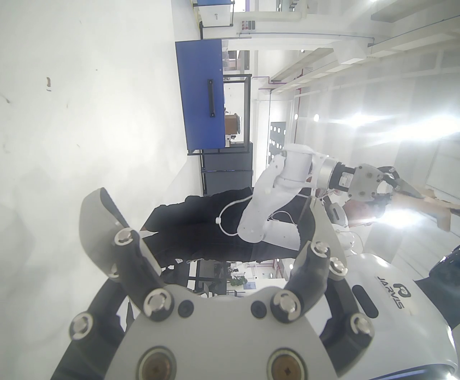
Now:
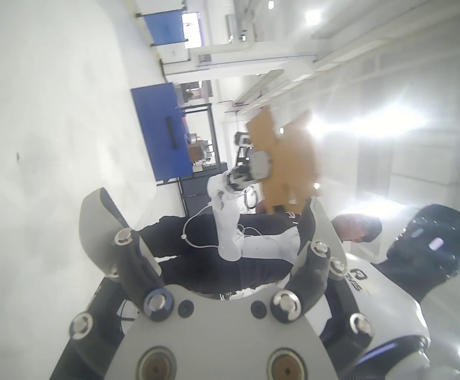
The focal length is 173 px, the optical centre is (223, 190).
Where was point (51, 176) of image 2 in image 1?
[88, 119]
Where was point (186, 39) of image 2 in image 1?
[232, 1]
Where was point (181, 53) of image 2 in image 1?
[224, 16]
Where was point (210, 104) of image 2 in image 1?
[249, 75]
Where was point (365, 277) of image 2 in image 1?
[408, 295]
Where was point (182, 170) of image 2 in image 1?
[214, 143]
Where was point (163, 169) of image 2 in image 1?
[196, 139]
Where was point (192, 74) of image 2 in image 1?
[231, 41]
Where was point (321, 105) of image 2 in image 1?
[367, 96]
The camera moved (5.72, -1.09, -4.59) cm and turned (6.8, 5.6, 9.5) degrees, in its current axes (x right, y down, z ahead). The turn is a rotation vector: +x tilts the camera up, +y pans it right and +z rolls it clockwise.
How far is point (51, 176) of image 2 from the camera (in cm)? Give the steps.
In image 1: (88, 119)
Lens distortion: too large to triangulate
Depth ~ 21.5 cm
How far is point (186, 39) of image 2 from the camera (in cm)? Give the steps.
In image 1: (232, 1)
Lens distortion: too large to triangulate
Depth ~ 422.0 cm
